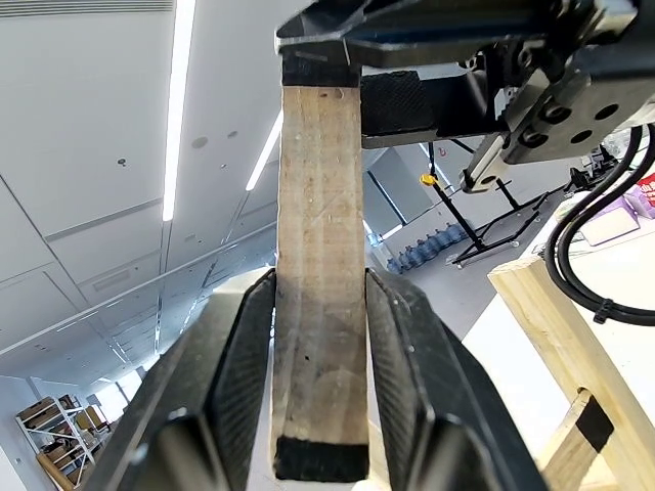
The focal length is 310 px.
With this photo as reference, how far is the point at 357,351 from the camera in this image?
93 mm

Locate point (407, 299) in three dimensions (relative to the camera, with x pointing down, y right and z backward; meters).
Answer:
(0.009, 0.019, -0.074)

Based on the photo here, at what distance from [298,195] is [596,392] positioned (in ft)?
0.729

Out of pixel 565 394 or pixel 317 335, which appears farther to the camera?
pixel 565 394

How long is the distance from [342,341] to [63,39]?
93.01 inches

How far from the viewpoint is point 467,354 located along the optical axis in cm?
6.5

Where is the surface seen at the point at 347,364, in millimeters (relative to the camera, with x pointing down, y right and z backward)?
(31, 6, -92)

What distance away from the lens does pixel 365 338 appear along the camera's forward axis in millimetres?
94

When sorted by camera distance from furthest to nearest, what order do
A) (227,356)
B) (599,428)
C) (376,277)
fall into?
(599,428), (376,277), (227,356)

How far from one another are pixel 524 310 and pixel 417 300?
7.34 inches

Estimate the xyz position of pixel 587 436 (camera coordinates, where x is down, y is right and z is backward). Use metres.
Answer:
(0.103, 0.154, -0.181)

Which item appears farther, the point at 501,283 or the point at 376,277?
the point at 501,283

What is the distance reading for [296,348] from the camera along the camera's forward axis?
93 mm

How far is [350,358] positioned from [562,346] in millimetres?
184

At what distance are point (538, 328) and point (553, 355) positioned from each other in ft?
0.064

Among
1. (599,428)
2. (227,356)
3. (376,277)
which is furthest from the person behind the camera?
(599,428)

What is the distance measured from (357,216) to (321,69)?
0.212 ft

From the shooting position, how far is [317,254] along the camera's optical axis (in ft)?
0.327

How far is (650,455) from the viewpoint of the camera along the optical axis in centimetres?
17.5

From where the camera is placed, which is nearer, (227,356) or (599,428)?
(227,356)

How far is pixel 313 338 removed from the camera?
0.094m

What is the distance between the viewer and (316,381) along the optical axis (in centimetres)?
9.1

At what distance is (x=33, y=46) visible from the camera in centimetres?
153.4
